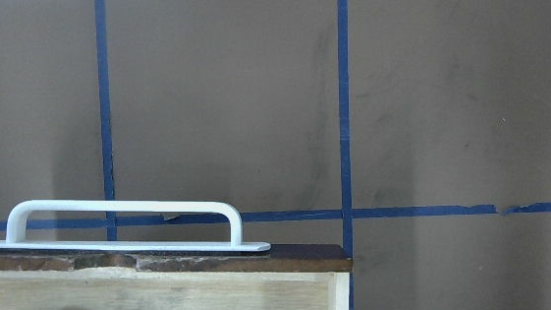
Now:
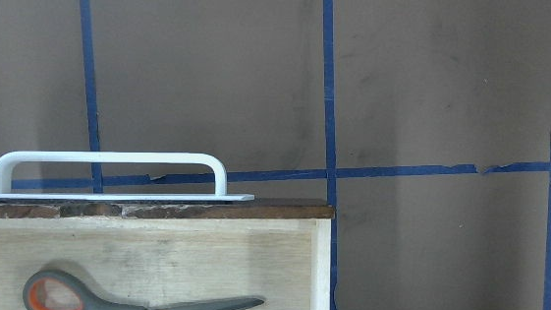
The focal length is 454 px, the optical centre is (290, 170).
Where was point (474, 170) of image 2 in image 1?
[494, 211]
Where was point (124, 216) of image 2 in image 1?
[138, 268]
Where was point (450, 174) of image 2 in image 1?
[469, 214]
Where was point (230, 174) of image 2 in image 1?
[244, 215]
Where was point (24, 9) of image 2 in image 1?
[42, 51]
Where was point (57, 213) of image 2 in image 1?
[71, 265]
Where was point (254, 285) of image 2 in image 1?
out of view
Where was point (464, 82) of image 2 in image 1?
[481, 121]
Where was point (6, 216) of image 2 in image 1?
[20, 268]
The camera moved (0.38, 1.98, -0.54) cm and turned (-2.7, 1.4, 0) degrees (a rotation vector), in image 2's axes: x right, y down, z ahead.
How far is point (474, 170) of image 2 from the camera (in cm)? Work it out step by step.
In image 1: (494, 211)
Lens distortion: small
With the camera's turn undone = (494, 211) rotated by (2.7, -1.4, 0) degrees = (480, 189)
Parallax in y = 189 − 170 = 19 px
Pixels from centre = 189 − 170 = 19 px
Depth = (focal length × move down − pixels from centre × move ahead) / parallax = (454 × 1.98 − 19 × (-0.54)) / 19 = (898.92 − (-10.26)) / 19 = 909.18 / 19 = 47.9 cm
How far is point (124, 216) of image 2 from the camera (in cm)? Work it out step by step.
In image 1: (138, 268)
Lens distortion: small
With the camera's turn undone = (138, 268) rotated by (2.7, -1.4, 0) degrees = (127, 247)
Parallax in y = 247 − 216 = 31 px
Pixels from centre = 247 − 170 = 77 px
Depth = (focal length × move down − pixels from centre × move ahead) / parallax = (454 × 1.98 − 77 × (-0.54)) / 31 = (898.92 − (-41.58)) / 31 = 940.5 / 31 = 30.3 cm
